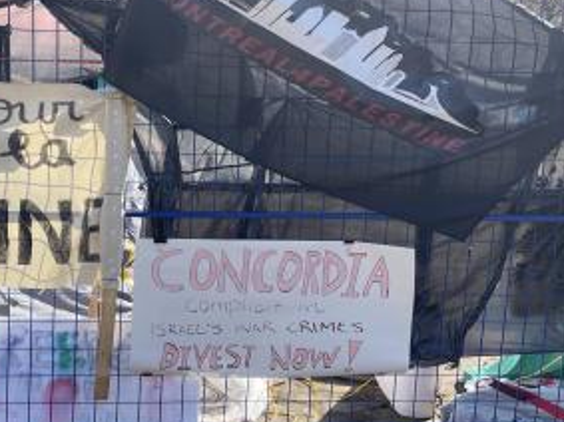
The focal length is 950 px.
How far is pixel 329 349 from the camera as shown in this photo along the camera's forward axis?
4.54 m

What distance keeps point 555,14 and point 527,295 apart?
2125mm

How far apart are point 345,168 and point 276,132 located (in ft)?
1.16

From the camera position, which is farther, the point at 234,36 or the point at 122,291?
the point at 122,291

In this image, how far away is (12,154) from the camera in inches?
163

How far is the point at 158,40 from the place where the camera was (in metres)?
4.00

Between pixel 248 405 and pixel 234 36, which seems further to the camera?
pixel 248 405

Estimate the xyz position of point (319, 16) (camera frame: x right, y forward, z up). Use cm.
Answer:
(16, 406, 83)

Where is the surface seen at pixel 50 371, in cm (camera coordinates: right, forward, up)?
(-114, 463, -79)

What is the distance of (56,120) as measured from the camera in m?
4.15

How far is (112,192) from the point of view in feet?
13.8

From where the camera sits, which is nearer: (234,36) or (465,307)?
(234,36)

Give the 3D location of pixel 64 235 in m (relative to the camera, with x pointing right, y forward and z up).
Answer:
(-0.98, 4.23, -0.11)

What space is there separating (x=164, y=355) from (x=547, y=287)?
197 cm

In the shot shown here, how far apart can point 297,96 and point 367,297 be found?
104cm

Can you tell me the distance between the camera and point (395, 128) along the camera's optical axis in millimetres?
4164

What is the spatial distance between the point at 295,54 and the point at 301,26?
0.12 metres

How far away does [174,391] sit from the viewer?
4718 mm

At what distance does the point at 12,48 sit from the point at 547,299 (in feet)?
9.52

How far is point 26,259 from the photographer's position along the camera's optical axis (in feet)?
13.8

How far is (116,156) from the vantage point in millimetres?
4189
